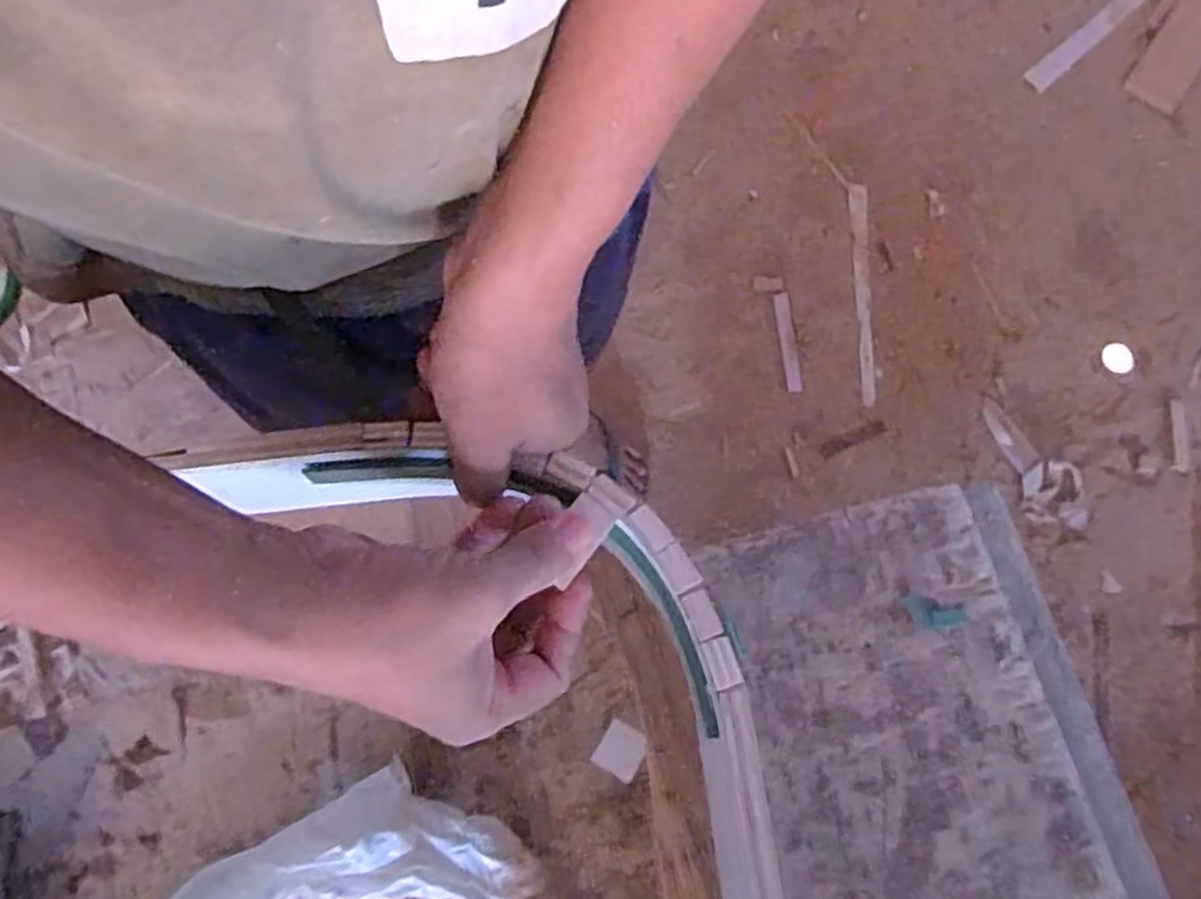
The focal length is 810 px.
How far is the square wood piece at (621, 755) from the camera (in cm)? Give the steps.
Edge pixels: (634, 728), (609, 773)
True size ≈ 2.7 cm
Size in the image = √((634 - 609)² + (773 - 728)²) = 51 px
Depth = focal length × true size / size in the image = 810 × 2.7 / 51 = 42.9 cm
